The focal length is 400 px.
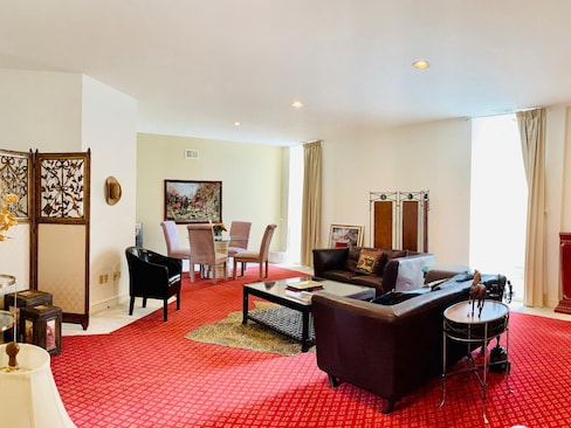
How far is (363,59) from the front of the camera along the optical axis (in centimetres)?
379

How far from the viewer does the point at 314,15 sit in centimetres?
295

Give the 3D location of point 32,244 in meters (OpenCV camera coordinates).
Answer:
(-2.72, 0.33, 4.20)

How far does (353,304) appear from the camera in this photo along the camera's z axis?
2844 millimetres

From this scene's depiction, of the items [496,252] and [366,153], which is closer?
[496,252]

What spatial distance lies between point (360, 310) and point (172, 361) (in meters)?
1.85

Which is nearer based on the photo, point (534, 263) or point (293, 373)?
point (293, 373)

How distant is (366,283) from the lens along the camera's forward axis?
5.44 meters

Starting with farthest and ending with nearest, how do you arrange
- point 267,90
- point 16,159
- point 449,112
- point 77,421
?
point 449,112 → point 267,90 → point 16,159 → point 77,421

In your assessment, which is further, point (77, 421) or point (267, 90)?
point (267, 90)

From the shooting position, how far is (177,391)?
3011 millimetres

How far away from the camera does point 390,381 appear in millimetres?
2644

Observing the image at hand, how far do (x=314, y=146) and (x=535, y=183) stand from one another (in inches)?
171

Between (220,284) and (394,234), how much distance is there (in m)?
3.19

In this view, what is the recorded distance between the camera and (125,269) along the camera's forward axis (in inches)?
211

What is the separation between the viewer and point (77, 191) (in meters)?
4.32

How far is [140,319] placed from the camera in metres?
4.72

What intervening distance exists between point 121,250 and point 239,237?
3.40 metres

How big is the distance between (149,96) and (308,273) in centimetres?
461

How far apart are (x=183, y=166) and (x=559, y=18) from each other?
700 centimetres

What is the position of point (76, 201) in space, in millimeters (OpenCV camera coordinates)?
(-2296, -134, 4313)

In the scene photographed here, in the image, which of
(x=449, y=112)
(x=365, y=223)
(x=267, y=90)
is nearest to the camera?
(x=267, y=90)

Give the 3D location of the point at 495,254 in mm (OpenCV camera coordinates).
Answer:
(3202, 617, 6088)
